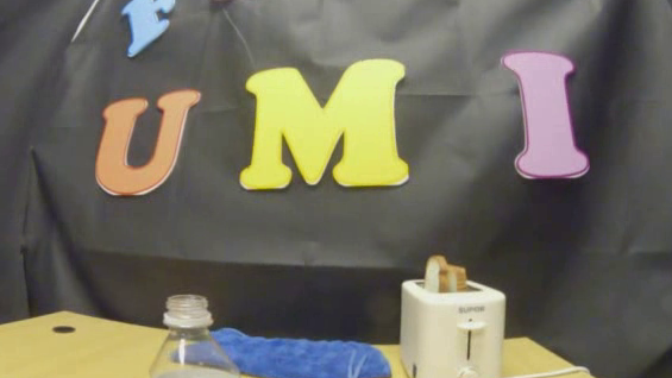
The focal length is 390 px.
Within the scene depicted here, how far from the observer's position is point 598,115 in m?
0.61

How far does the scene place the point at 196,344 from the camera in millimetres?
201

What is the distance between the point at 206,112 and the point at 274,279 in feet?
1.56

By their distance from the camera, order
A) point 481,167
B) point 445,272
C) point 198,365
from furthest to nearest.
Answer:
point 481,167 → point 445,272 → point 198,365

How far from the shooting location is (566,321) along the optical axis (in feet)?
1.95

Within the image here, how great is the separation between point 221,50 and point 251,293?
691 mm

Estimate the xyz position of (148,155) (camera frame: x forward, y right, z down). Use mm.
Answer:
(878, -473, -105)

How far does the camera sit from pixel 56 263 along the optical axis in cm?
90.4

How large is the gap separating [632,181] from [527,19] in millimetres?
462

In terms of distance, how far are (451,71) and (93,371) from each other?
0.91 metres

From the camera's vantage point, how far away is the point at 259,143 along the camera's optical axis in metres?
0.81

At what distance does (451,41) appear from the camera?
761 mm

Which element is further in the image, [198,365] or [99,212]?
[99,212]

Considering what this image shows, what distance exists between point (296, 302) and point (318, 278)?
7.3cm

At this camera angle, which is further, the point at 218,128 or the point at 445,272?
the point at 218,128

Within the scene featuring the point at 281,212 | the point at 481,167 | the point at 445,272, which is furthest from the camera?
the point at 281,212

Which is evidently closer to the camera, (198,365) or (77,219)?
(198,365)

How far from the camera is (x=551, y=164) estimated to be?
2.007ft

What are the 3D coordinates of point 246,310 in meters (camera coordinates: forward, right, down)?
(0.739, -0.189, 0.282)

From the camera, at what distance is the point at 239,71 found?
0.88m

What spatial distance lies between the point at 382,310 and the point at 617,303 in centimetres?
47.0

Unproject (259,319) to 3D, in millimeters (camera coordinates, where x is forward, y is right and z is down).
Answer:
(734, -161, 300)

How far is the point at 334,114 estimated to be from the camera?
79.1 centimetres
